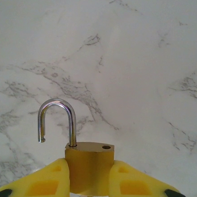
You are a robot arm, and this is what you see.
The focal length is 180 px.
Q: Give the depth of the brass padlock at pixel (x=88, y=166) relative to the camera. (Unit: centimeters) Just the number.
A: 8.4
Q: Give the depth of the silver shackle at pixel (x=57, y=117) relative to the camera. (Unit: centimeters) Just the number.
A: 15.4
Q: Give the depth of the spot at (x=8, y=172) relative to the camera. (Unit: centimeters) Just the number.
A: 15.5
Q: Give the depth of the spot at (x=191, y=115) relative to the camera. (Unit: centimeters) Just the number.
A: 14.7
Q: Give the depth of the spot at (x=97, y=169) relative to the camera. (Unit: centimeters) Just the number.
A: 8.3
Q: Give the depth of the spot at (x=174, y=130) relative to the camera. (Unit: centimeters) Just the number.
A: 14.7
